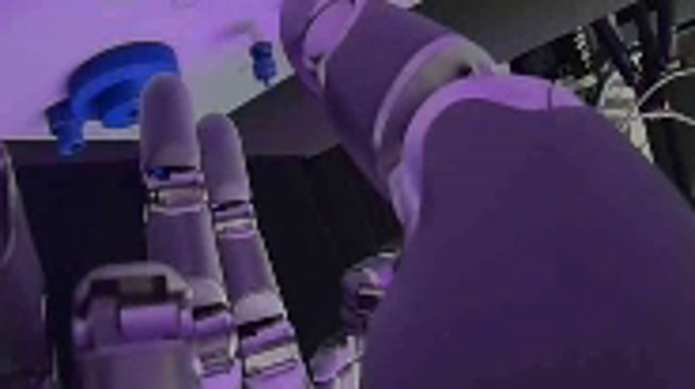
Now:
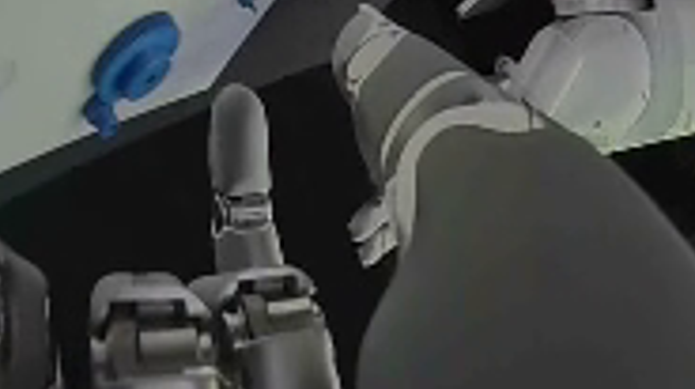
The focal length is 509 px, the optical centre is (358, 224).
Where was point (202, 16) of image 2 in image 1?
[207, 69]
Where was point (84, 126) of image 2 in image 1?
[44, 131]
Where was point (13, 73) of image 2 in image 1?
out of view
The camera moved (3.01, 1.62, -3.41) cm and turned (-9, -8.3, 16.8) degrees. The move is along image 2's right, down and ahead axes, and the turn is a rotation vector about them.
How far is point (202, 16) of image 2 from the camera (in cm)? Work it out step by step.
Match in image 1: (207, 69)
Lens distortion: too large to triangulate
Depth ≈ 33.3 cm
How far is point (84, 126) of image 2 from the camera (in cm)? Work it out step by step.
Match in image 1: (44, 131)
Lens distortion: too large to triangulate
Depth ≈ 32.3 cm
